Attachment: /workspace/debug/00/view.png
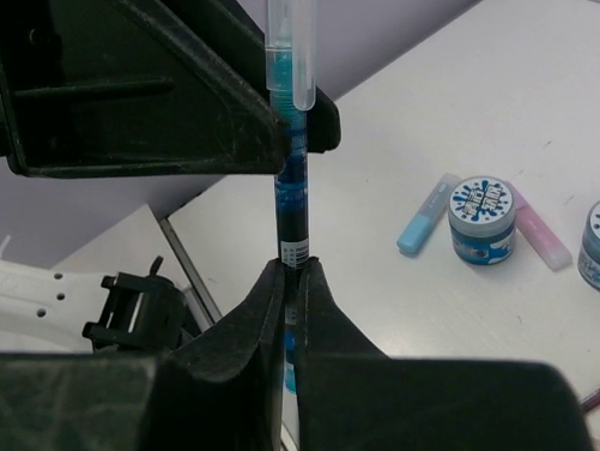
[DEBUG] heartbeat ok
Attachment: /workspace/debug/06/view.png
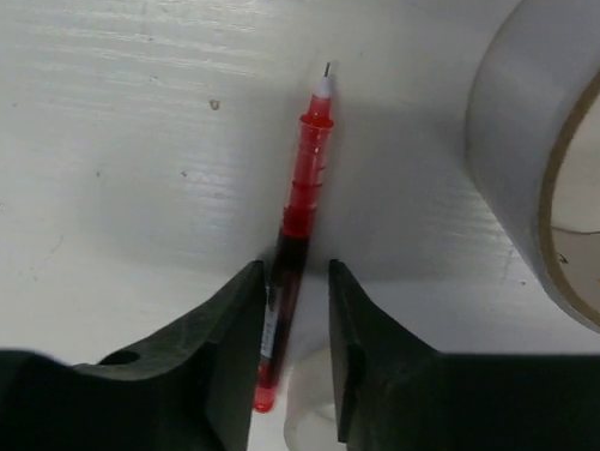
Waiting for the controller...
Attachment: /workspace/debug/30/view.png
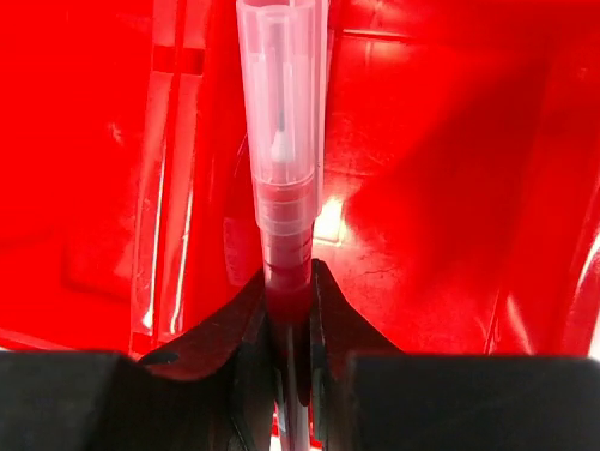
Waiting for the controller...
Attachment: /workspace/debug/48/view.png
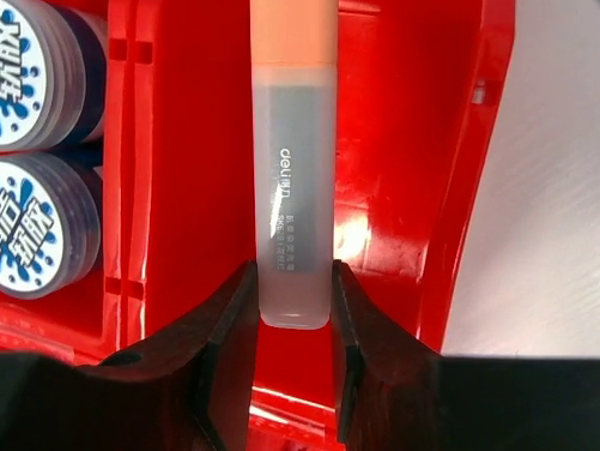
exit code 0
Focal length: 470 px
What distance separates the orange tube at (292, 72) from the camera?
4.9 inches
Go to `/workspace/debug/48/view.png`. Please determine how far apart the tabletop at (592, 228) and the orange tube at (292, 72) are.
6.1 inches
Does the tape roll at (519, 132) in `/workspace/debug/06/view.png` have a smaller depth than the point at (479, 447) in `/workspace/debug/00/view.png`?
no
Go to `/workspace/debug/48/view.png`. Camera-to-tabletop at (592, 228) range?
7.8 inches
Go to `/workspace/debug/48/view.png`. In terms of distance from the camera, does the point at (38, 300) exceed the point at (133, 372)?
yes
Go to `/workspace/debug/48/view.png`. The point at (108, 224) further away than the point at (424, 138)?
no
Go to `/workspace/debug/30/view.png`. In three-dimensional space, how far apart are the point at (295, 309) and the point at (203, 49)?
2.9 inches
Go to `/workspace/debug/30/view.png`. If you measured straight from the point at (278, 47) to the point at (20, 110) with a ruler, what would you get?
7.2 inches
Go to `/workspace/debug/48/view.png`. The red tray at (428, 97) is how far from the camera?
8.0 inches
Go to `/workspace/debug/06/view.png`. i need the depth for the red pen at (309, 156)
4.9 inches
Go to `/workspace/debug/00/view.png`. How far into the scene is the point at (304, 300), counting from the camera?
4.3 inches
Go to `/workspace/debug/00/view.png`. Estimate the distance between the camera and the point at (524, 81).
24.6 inches
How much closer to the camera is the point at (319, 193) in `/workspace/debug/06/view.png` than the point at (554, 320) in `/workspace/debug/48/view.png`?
3.1 inches
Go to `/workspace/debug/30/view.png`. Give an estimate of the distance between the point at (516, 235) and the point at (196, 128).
4.8 inches
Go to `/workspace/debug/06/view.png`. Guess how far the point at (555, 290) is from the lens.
3.7 inches
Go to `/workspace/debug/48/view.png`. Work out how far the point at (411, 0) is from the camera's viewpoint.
6.7 inches
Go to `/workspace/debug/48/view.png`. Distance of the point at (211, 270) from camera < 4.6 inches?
no
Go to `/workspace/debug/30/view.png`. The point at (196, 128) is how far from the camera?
5.1 inches
